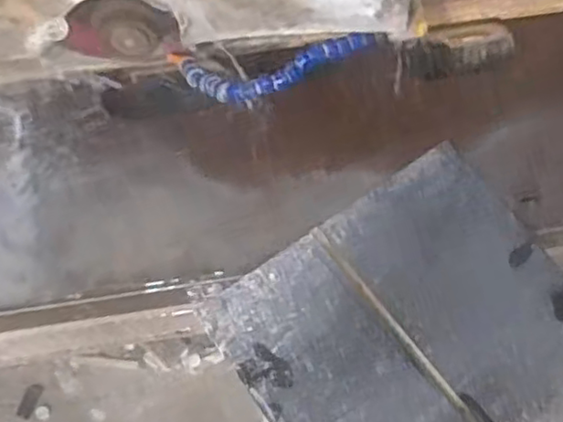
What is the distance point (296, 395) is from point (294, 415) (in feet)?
0.08

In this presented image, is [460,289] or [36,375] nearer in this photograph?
[460,289]

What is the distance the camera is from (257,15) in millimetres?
763

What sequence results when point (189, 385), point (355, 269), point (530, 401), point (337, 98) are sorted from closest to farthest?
point (530, 401)
point (355, 269)
point (337, 98)
point (189, 385)

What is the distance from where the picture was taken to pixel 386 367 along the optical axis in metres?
0.75

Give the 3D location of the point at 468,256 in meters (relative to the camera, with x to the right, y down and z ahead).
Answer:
(0.247, 0.061, 0.802)

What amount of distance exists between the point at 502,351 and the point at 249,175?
420mm

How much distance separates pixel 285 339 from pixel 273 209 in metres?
0.19

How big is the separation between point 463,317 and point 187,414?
954 millimetres

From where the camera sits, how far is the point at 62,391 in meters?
1.55

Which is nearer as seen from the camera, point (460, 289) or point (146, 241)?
point (460, 289)

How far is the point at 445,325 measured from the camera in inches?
30.37

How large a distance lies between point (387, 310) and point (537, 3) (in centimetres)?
54.9

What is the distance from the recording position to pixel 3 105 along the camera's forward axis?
96.5 cm

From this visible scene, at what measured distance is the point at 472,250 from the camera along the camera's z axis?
0.80 metres

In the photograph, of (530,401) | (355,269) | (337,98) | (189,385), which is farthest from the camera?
(189,385)

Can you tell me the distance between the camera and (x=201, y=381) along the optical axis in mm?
1536

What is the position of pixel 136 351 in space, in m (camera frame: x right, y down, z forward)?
(-0.354, 0.355, 1.573)

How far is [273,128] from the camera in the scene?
91.0 centimetres

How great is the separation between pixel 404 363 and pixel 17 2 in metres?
0.59

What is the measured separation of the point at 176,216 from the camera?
2.959 feet

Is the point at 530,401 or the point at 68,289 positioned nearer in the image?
the point at 530,401

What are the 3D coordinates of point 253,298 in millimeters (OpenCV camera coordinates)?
(-34, 116, 812)
